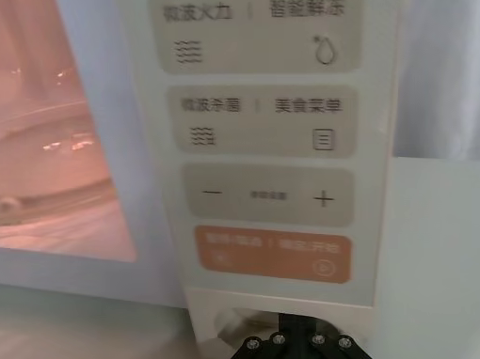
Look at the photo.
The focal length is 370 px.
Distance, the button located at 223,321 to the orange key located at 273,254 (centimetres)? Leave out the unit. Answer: 5.0
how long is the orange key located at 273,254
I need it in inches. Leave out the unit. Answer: 2.3
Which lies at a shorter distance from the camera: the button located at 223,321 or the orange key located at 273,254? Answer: orange key
